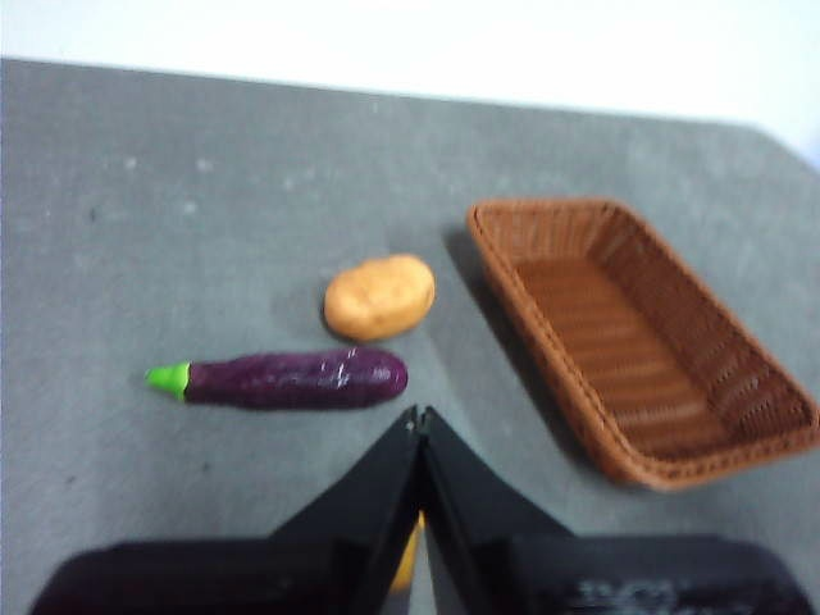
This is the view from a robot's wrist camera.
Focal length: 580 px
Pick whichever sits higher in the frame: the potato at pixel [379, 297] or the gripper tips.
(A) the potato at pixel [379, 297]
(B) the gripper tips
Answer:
(A)
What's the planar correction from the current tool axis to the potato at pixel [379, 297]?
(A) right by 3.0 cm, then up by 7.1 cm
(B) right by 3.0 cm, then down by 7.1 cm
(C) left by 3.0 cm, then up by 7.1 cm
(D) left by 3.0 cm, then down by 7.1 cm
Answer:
(D)
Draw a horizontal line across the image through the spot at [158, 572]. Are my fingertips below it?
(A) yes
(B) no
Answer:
(B)
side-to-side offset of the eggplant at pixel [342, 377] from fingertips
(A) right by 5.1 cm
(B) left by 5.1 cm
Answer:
(B)
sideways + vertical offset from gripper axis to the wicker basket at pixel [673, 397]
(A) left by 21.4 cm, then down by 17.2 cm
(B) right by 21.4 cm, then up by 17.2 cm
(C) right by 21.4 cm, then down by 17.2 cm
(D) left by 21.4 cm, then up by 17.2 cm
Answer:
(C)
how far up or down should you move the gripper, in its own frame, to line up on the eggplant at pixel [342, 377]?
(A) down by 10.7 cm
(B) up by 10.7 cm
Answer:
(A)
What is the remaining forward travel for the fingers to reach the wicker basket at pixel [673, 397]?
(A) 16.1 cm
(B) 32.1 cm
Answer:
(B)
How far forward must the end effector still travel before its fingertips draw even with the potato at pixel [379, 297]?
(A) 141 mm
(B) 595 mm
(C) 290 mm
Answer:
(C)
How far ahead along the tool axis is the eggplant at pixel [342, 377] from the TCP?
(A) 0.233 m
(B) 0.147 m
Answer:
(A)
